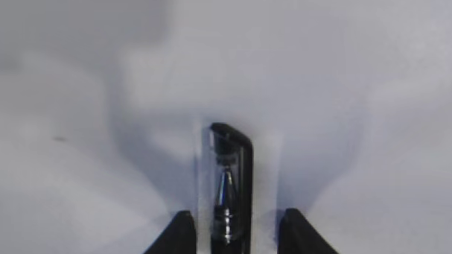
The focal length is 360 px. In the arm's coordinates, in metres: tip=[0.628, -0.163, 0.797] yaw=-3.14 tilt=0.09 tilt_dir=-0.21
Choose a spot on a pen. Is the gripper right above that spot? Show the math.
Pen: pixel (232, 147)
Where the gripper would land: (234, 220)
Gap right in the image ~ -0.001 m
Gap up in the image ~ 0.027 m
Image right, in the arm's axes = (cos(yaw), sin(yaw)) = (cos(-3.14), sin(-3.14)) = (-1.000, -0.002)
Image up, in the arm's axes = (-sin(yaw), cos(yaw)) = (0.002, -1.000)
Move = gap right * image right + gap up * image up = -0.001 * (-1.000, -0.002) + 0.027 * (0.002, -1.000) = (0.001, -0.027) m
Goal = tip + move = (0.628, -0.163) + (0.001, -0.027) = (0.629, -0.190) m
Length of the move = sqrt(0.001**2 + (-0.027)**2) = 0.027 m
Lined up (within 0.02 m)? 0.027 >= 0.02, so no
